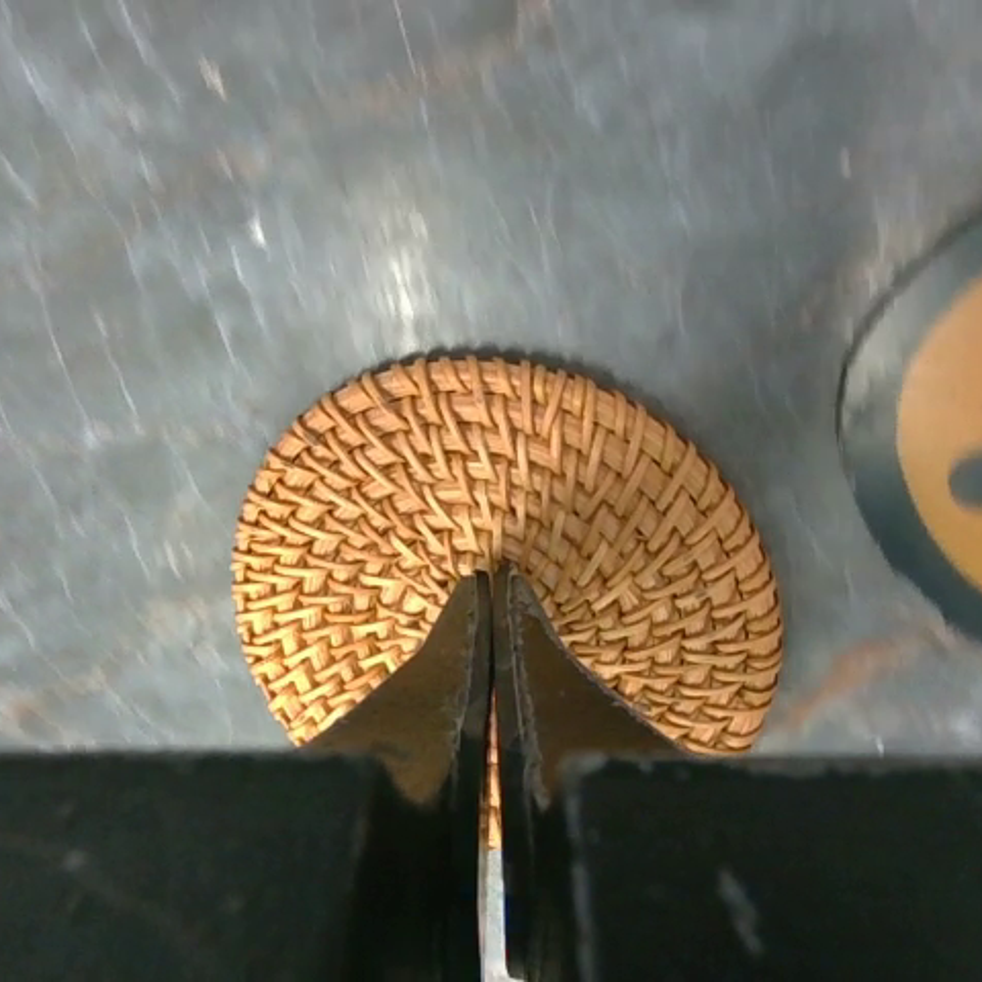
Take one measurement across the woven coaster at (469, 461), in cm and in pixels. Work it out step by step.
Physical size ≈ 9.4 cm
Opposite edges: (236, 546), (766, 559)
Size in pixels = sqrt((766 - 236)^2 + (559 - 546)^2) = 530 px
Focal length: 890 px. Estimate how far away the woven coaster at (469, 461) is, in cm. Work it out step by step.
Distance = focal length * physical size / size in pixels = 890 * 9.4 / 530 = 15.8 cm
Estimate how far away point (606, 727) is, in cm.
8.4
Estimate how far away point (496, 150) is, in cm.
13.2
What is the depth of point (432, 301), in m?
0.143
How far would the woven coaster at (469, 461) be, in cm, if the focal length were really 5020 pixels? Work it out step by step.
Distance = focal length * physical size / size in pixels = 5020 * 9.4 / 530 = 89.0 cm
